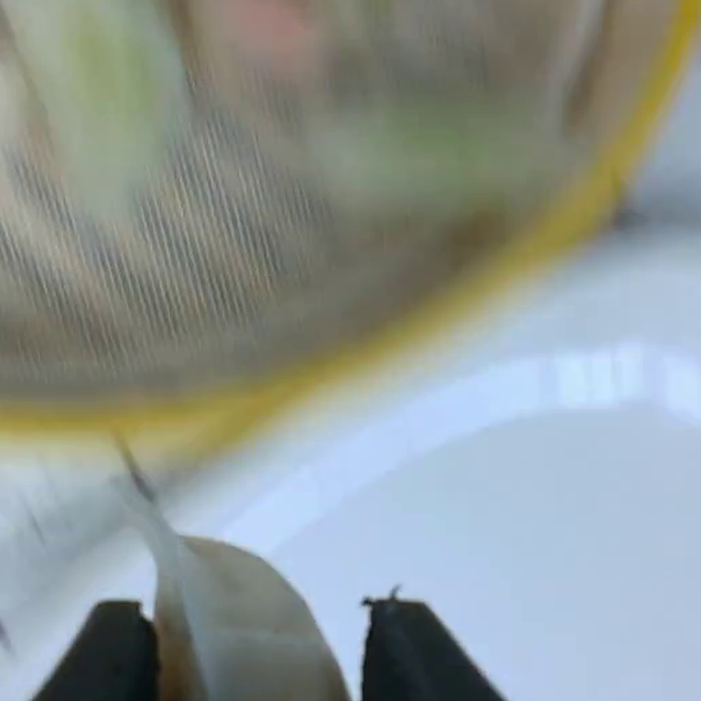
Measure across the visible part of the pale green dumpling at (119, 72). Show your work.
Actual size ≈ 3.1 cm
Edges: (38, 104), (181, 49)
Apparent size = √((181 - 38)² + (104 - 49)²) = 153 px
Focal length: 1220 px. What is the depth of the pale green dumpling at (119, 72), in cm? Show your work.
Depth = focal length × actual size / apparent size = 1220 × 3.1 / 153 = 24.7 cm
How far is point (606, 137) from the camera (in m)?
0.249
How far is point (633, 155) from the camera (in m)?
0.248
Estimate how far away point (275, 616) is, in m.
0.111
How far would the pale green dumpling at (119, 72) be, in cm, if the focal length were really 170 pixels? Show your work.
Depth = focal length × actual size / apparent size = 170 × 3.1 / 153 = 3.4 cm
